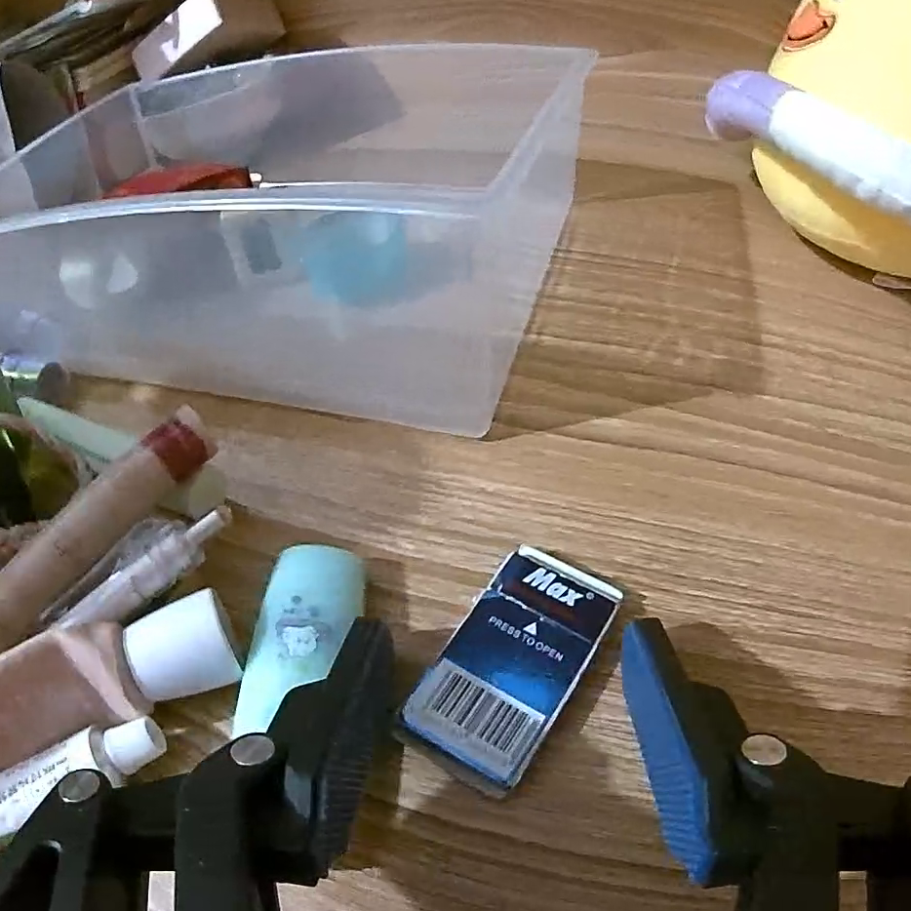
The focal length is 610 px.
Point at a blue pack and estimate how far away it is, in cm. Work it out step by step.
Location: (483, 709)
Opposite edges: (454, 632), (567, 700)
Apparent size = √((567 - 454)² + (700 - 632)²) = 132 px
Real size ≈ 2.7 cm
Distance = focal length · real size / apparent size = 610 · 2.7 / 132 = 12.5 cm
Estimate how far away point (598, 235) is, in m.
0.237
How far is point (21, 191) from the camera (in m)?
0.192
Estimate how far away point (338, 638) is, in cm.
12.0
